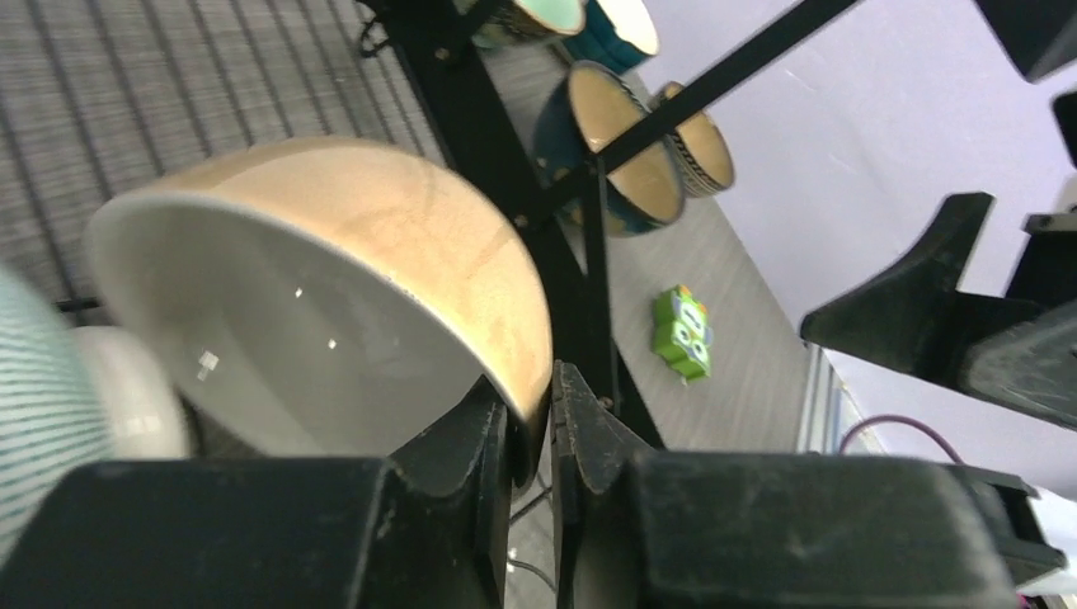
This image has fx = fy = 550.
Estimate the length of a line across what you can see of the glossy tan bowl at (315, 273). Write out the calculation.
True size ≈ 10.0 cm
Edge pixels: (90, 268), (549, 327)
Apparent size = √((549 − 90)² + (327 − 268)²) = 463 px
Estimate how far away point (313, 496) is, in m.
0.033
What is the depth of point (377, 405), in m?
0.168
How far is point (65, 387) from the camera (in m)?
0.086
